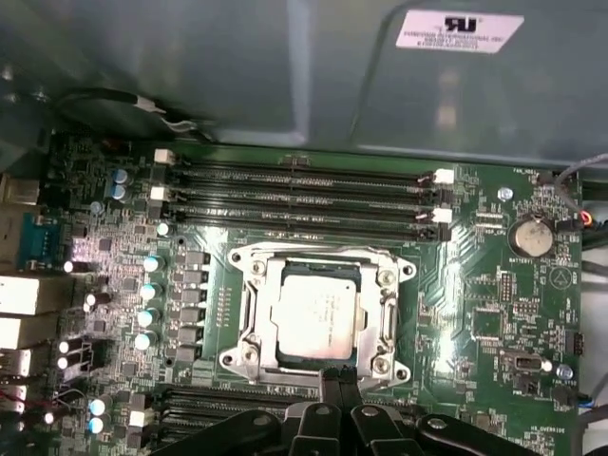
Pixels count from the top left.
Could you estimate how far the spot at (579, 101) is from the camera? ~138mm.
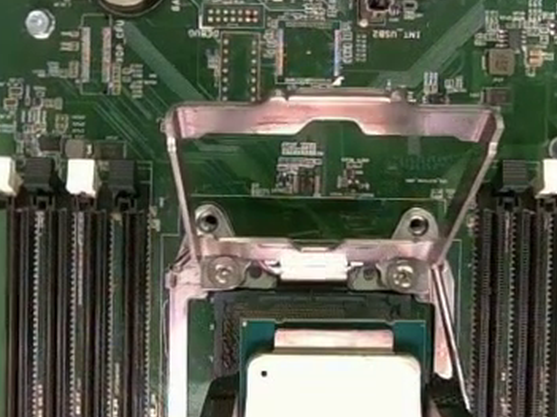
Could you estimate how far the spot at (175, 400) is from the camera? ~172mm.
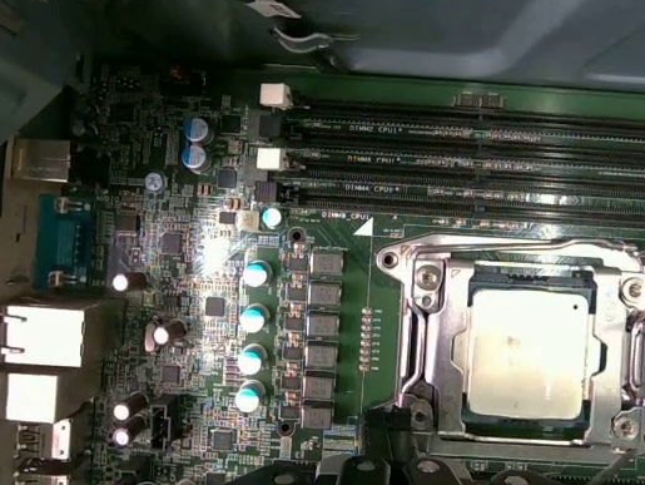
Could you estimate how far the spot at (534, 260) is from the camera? ~167mm.
